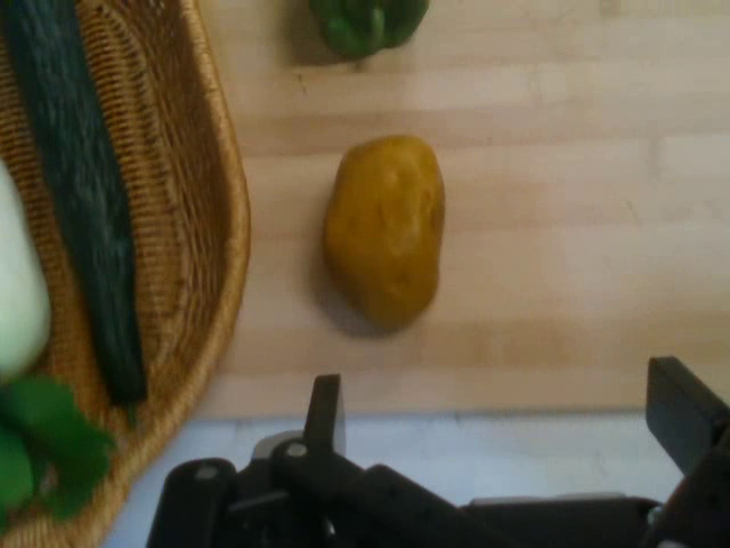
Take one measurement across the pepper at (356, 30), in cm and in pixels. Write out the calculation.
Physical size ≈ 5.3 cm
Endpoints: (319, 30), (415, 30)
Size in the image = 415 - 319 = 96 px
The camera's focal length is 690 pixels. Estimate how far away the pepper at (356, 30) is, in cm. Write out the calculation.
Distance from the camera = focal length × physical size / size in the image = 690 × 5.3 / 96 = 38.1 cm
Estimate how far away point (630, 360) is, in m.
0.345
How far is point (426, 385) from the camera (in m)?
0.347
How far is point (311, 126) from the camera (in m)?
0.387
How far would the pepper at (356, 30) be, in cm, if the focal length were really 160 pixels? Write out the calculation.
Distance from the camera = focal length × physical size / size in the image = 160 × 5.3 / 96 = 8.8 cm
